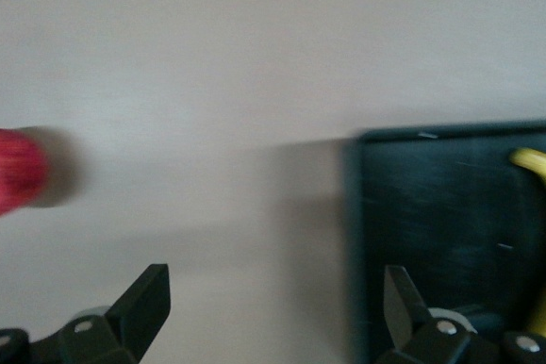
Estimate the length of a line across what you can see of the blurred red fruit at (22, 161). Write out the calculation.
Physical size ≈ 5.6 cm
Opposite edges: (22, 133), (22, 205)
Apparent size = 205 − 133 = 72 px
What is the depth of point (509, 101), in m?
0.321
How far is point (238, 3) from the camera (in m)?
0.307
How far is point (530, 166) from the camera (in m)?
0.314
